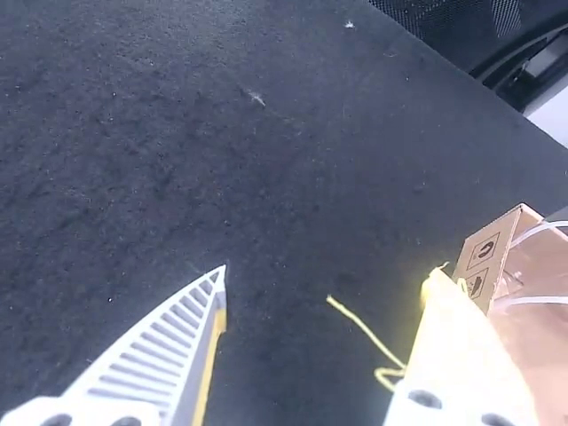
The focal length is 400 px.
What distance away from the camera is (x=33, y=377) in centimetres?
17.3

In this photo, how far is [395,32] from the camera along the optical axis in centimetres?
37.4

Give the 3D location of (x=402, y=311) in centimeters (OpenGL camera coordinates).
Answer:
(7.9, -6.3, -24.6)

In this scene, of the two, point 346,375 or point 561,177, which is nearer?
point 346,375

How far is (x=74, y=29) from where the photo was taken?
25.8 cm

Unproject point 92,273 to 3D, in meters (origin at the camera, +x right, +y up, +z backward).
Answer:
(-0.089, -0.033, -0.199)

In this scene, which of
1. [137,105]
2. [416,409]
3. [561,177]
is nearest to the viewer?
[416,409]

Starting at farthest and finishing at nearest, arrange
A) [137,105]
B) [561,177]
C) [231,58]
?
[561,177]
[231,58]
[137,105]

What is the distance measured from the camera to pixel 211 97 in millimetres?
270

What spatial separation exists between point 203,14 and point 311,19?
0.093 metres

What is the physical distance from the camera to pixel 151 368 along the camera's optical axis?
8.6cm

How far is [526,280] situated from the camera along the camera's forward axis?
26.0 centimetres

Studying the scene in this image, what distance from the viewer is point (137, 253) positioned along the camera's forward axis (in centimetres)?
21.1

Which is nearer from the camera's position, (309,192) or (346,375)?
(346,375)

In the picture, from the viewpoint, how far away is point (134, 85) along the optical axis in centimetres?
25.4

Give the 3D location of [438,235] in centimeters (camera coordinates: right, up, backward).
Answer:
(11.6, -2.0, -28.3)

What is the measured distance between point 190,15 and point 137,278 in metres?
0.197

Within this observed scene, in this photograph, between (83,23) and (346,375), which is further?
(83,23)

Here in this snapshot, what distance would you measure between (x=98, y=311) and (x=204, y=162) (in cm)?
10.3

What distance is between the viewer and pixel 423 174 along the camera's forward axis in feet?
1.000

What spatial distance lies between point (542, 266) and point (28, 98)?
319 millimetres

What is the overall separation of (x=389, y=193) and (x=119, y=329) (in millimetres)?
192

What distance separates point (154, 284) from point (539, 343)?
25.1 cm
